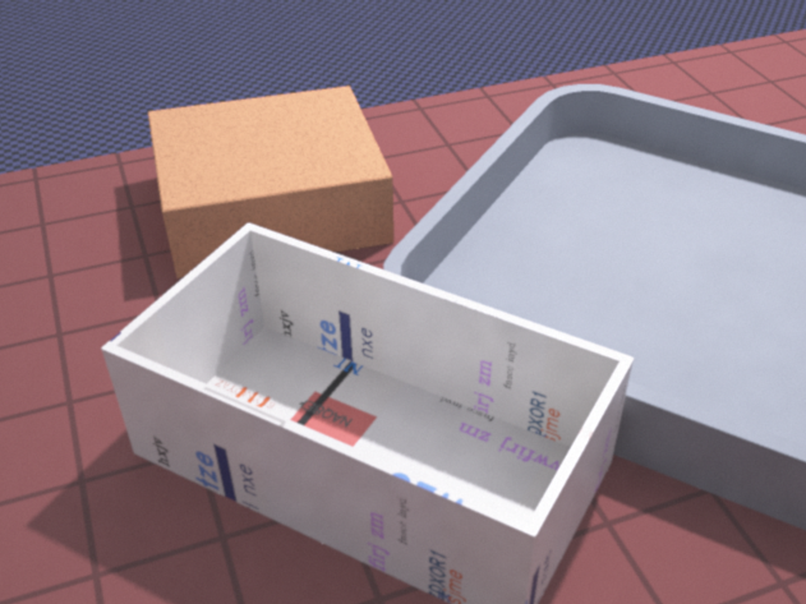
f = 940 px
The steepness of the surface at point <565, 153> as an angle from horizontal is 0°.
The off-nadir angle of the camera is 50°.
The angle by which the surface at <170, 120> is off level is 0°.
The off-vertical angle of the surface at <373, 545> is 0°.
